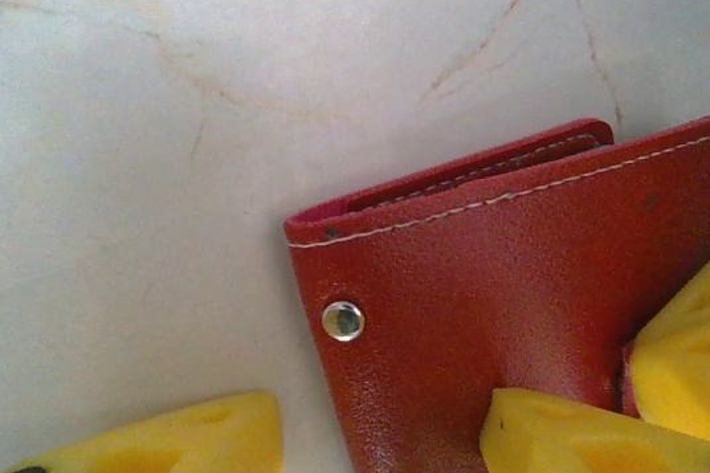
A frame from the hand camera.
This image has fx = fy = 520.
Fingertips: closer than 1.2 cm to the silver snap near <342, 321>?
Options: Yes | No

No

